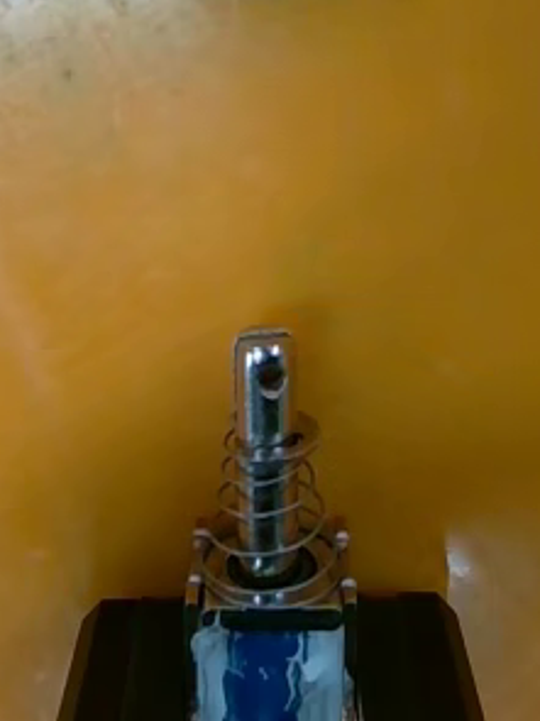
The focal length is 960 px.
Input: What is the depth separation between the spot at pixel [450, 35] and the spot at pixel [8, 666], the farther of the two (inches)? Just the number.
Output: 1.2
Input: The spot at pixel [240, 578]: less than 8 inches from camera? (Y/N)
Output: Y
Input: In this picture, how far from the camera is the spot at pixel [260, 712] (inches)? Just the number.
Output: 3.8
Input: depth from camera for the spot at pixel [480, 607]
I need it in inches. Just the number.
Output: 4.2
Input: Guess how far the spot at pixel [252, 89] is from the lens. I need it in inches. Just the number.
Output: 3.3
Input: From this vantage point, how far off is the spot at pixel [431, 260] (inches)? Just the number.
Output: 3.6
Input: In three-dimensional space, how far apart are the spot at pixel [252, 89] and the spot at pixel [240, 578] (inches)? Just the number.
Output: 1.9
